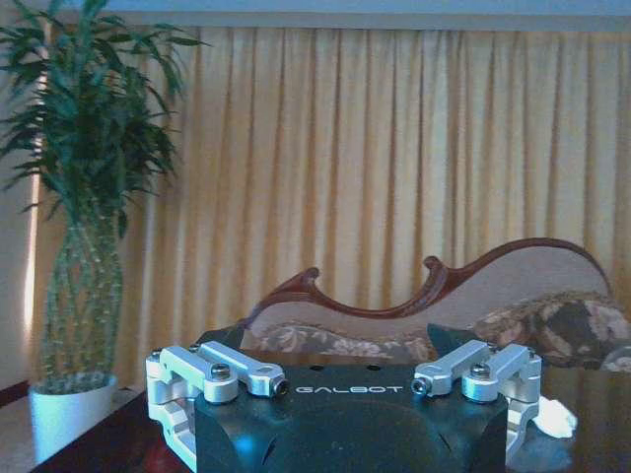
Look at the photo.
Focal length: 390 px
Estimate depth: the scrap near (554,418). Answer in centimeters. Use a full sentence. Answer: The scrap near (554,418) sits 39.0 cm from the camera.
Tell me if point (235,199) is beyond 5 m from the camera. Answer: No.
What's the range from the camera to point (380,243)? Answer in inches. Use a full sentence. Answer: The depth of point (380,243) is 92.0 in.
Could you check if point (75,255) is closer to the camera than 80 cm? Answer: No.
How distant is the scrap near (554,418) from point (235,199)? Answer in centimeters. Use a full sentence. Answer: Measured point to point, point (235,199) and the scrap near (554,418) are 218.4 cm apart.
